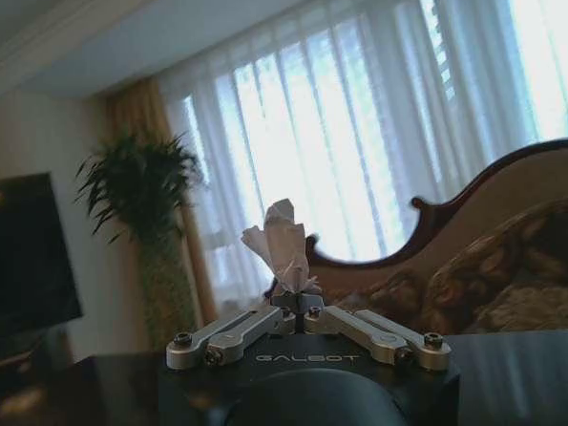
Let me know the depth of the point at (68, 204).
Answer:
Maybe 256 cm.
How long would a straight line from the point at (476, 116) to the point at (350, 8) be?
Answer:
101 cm or so.
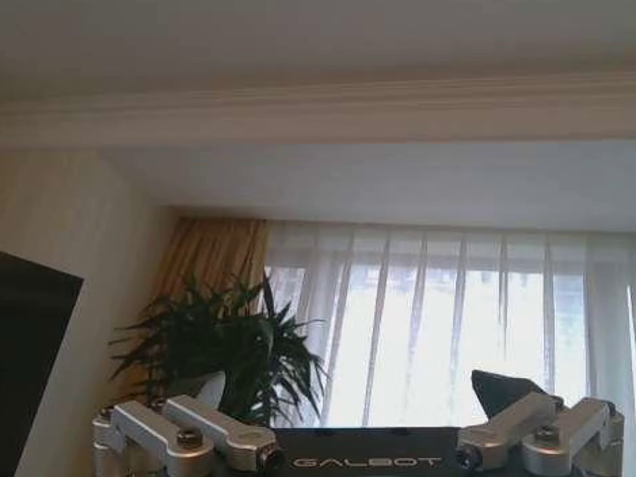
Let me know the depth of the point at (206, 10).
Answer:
Maybe 179 cm.
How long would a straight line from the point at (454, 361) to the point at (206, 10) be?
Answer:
172 cm or so.
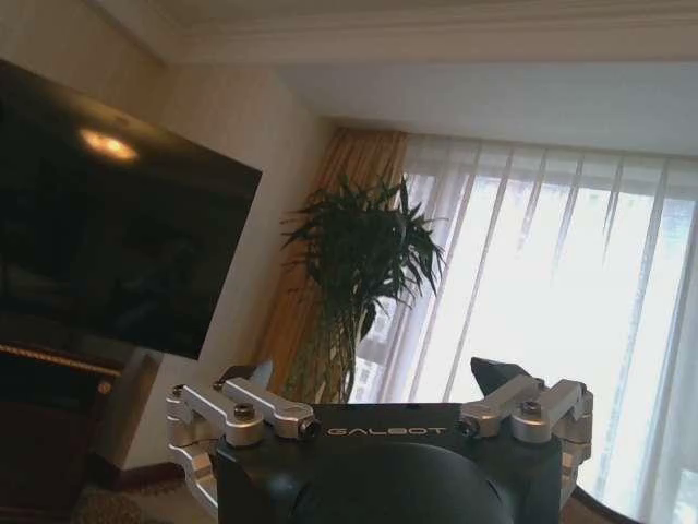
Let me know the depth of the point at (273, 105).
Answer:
Maybe 232 cm.
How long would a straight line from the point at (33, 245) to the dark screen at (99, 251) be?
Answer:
23 cm or so.
